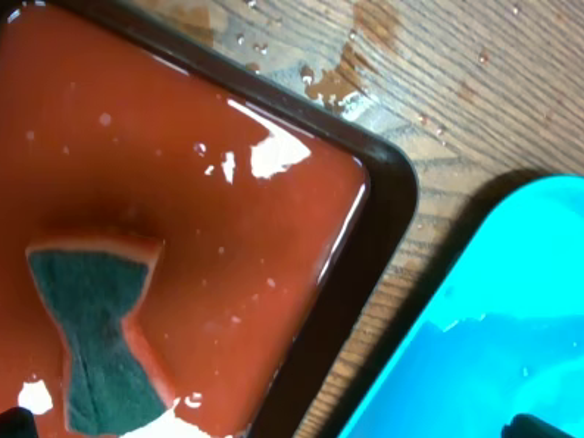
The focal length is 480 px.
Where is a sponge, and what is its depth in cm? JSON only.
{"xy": [90, 266], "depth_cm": 19.2}
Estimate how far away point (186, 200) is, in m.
0.219
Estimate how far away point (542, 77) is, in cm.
23.9
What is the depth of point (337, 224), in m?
0.237
